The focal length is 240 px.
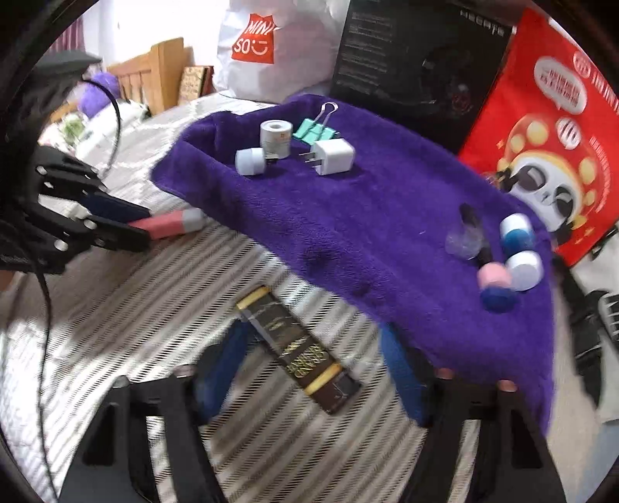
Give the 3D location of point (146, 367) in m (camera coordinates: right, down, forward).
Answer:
(-0.092, 0.057, 0.096)

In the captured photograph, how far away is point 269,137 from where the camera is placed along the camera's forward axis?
19.1 centimetres

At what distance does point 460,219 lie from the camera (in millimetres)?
200

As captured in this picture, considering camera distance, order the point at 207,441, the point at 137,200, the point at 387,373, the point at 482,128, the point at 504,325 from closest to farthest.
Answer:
the point at 207,441 → the point at 387,373 → the point at 504,325 → the point at 137,200 → the point at 482,128

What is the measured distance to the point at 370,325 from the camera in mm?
132

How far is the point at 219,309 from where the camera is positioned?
0.125m

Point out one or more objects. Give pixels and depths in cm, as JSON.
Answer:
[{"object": "dark gold-lettered box", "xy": [295, 350], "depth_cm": 11.0}]

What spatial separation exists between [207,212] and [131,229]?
0.059 meters

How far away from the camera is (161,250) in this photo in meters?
0.141

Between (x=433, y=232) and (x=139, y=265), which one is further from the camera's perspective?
(x=433, y=232)

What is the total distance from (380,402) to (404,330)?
42 millimetres

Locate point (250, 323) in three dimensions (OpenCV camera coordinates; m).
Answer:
(-0.032, 0.031, 0.114)

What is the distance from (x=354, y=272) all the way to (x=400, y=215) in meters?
0.099

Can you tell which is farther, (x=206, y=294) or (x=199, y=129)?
(x=199, y=129)

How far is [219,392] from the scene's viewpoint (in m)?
0.071

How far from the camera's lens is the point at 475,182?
0.209m

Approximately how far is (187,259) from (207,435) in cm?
10.7

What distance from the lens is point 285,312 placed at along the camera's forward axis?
0.120 meters
